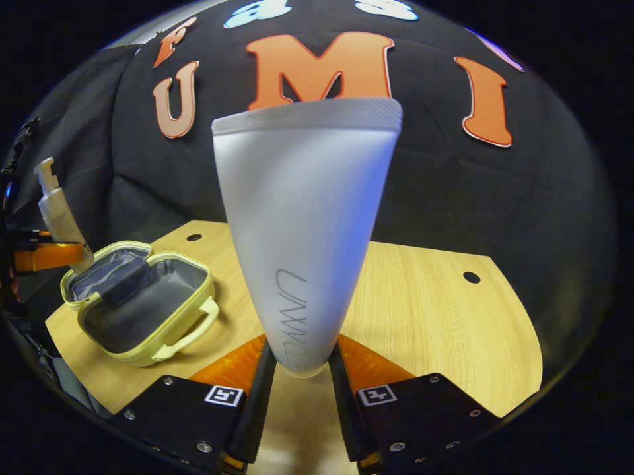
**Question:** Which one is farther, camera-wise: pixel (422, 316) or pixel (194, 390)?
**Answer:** Pixel (422, 316).

